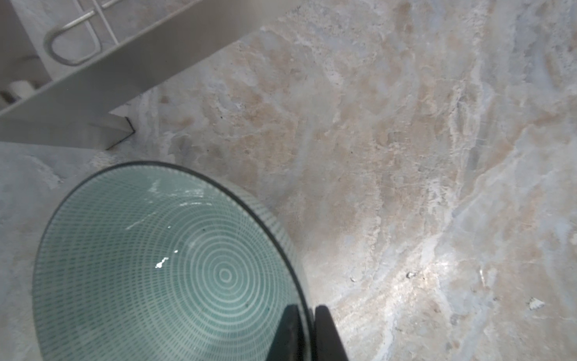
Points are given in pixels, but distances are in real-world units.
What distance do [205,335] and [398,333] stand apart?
0.107m

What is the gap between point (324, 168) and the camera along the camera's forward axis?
0.152 meters

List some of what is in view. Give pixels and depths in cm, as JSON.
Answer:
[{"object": "teal ringed bowl", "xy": [167, 276], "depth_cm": 14.0}]

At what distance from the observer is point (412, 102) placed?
0.145 m

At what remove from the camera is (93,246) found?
0.113 metres

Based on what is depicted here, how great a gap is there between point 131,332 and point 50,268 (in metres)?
0.044

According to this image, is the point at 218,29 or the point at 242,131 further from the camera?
the point at 242,131

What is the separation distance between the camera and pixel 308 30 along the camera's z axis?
14.8 centimetres

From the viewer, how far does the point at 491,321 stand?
0.148 m

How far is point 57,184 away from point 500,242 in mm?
261

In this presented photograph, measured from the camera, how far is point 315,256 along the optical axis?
0.509 ft

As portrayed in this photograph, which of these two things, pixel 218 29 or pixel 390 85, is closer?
pixel 218 29

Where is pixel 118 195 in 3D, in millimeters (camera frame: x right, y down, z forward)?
(-64, 5, 106)

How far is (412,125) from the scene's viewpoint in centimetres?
14.6

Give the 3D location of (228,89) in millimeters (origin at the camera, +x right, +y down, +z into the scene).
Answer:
(-34, -50, 154)

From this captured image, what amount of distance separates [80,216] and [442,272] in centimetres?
17.7

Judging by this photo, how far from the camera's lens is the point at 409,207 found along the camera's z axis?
149 millimetres
